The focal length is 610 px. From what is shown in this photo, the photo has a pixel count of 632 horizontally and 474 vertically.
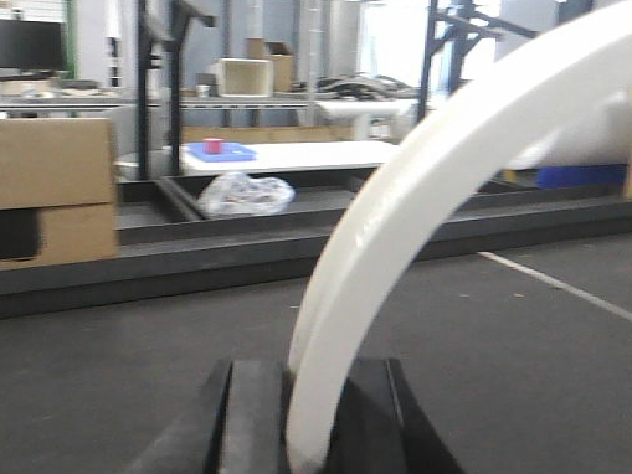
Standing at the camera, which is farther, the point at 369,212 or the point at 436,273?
the point at 436,273

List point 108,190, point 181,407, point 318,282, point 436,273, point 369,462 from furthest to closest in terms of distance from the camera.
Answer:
point 436,273 → point 108,190 → point 181,407 → point 318,282 → point 369,462

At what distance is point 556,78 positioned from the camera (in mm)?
89

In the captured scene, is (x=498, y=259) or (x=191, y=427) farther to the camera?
(x=498, y=259)

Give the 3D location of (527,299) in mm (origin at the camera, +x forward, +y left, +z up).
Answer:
(1087, -362, -108)

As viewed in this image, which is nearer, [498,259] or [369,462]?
[369,462]

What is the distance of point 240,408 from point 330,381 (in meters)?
0.016

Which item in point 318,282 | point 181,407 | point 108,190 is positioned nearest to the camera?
point 318,282

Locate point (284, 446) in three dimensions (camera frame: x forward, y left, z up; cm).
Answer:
(9.2, 0.5, -3.1)

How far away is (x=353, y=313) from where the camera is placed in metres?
0.095

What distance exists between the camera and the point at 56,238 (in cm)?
95.7

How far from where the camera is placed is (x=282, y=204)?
177.6 cm

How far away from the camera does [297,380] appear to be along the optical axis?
0.099 metres

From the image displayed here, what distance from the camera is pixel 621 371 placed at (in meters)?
0.868

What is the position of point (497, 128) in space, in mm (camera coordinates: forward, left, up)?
(90, -26, 16)

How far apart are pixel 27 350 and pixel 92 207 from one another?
0.793 feet

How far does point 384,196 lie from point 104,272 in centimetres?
94.1

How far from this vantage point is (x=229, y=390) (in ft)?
0.342

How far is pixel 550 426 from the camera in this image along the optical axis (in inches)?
28.91

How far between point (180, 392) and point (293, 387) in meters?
0.688

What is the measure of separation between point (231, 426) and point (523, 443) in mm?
679

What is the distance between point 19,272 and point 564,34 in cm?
95.8

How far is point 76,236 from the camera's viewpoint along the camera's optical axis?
0.969 meters
